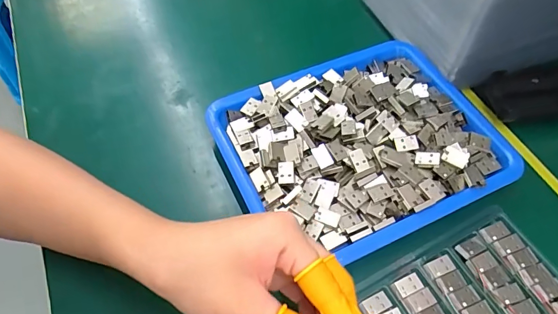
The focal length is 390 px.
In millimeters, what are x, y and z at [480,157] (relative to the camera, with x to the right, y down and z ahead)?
(162, 0, 315)

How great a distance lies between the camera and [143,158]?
348mm

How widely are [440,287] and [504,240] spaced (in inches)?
2.63

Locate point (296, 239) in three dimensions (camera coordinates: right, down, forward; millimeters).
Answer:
(9, 42, 201)

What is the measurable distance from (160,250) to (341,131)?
17.8cm

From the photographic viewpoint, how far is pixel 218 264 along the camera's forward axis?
0.197 metres

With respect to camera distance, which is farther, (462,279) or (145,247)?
(462,279)

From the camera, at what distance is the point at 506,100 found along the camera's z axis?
0.366m

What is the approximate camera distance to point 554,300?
0.885 feet

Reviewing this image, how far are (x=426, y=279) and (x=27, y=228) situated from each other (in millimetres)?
279

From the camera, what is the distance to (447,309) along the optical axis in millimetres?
267

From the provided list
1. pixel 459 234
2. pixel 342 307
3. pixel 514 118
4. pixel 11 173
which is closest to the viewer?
pixel 342 307

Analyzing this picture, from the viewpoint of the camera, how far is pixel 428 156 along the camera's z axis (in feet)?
1.013

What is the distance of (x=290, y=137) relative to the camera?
322mm

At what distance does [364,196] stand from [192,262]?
15.3cm

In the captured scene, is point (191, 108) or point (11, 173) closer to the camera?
point (11, 173)

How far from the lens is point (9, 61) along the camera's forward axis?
1.268m

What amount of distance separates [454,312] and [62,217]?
264 millimetres

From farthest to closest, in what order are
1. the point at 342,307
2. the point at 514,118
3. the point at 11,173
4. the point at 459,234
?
the point at 514,118 > the point at 459,234 > the point at 11,173 > the point at 342,307

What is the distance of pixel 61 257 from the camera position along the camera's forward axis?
10.47 inches

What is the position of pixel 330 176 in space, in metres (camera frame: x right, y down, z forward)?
(0.042, 0.015, 0.315)
